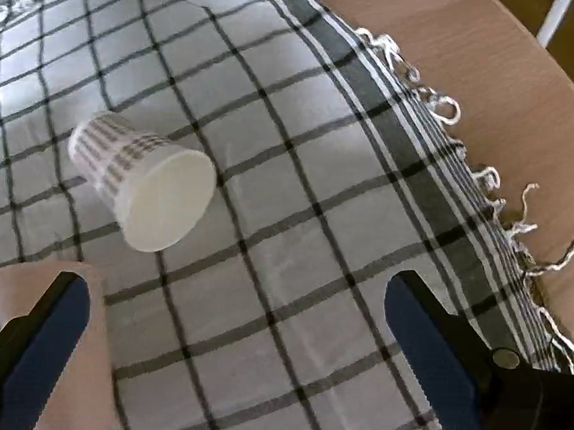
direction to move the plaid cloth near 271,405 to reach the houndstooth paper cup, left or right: left
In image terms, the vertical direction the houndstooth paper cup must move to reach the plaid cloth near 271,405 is down.
